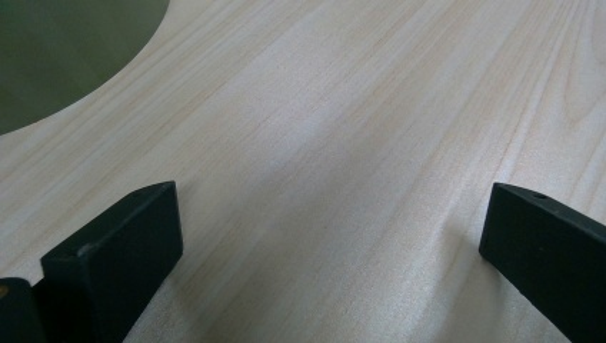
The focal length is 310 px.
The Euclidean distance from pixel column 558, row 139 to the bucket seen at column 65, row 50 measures 18.7 cm.
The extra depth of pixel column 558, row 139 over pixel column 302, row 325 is 2.9 cm.
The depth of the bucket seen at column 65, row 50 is 11.0 cm.
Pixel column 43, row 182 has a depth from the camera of 10.9 cm.
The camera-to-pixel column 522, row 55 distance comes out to 13.8 cm.
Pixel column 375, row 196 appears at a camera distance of 10.8 cm.
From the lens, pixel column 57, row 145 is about 11.5 cm away.
